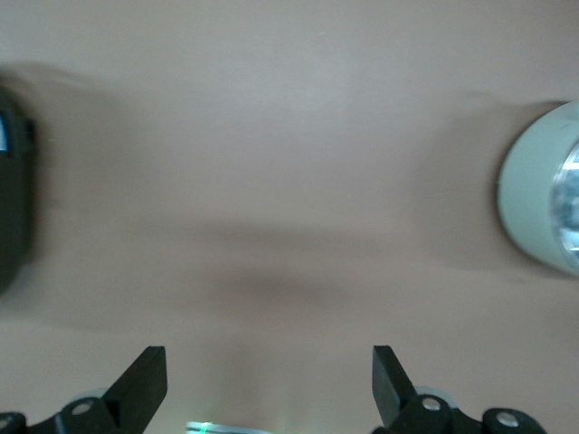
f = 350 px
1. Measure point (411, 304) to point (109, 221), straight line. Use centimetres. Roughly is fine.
51cm.
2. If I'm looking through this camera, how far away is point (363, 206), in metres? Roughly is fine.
0.55m.
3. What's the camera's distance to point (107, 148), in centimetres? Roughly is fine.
54cm.
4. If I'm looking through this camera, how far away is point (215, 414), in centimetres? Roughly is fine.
62cm.
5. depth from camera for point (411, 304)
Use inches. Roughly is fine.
23in.
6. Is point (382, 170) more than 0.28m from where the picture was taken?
Yes.
